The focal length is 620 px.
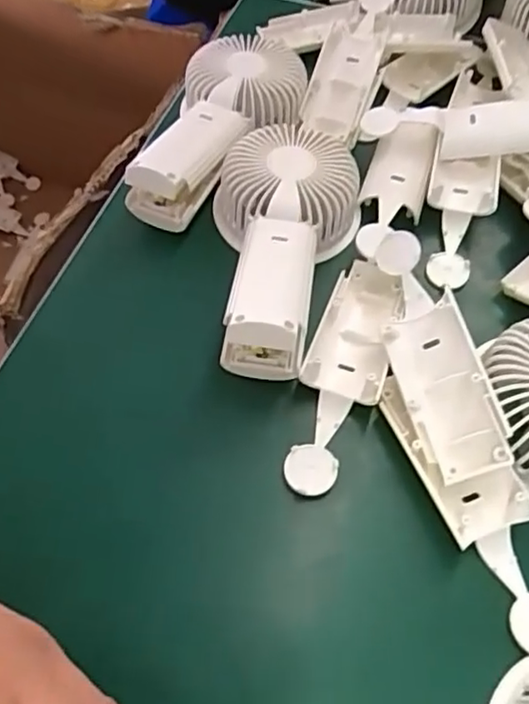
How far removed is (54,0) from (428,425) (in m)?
0.616

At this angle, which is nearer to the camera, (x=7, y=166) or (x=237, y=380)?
(x=237, y=380)

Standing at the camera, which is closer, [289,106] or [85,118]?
[289,106]

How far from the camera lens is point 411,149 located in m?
0.389

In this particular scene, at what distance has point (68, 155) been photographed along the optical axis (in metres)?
0.939

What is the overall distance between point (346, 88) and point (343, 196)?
10.7cm

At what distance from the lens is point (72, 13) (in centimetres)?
65.1

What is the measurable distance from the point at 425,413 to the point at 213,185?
180mm

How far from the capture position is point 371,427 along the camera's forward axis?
315 mm

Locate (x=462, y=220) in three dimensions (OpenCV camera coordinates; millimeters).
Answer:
(121, -80, 373)

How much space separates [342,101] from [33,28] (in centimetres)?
49.0

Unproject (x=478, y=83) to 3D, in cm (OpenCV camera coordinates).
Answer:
(16.0, -20.0, 44.9)

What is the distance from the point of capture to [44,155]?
97.8 centimetres

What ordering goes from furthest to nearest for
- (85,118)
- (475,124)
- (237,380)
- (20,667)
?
(85,118) > (475,124) > (237,380) > (20,667)

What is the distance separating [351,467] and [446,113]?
0.236 meters

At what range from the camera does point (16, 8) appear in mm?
695

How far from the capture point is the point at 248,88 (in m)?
0.396

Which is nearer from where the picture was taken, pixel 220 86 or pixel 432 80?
pixel 220 86

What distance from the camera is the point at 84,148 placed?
2.956ft

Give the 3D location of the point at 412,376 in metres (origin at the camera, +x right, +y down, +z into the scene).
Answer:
(0.074, 0.012, 0.307)

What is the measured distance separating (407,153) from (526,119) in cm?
7.3

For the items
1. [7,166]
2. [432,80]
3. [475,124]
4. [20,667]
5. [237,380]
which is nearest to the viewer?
[20,667]

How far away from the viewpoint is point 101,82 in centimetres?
74.0
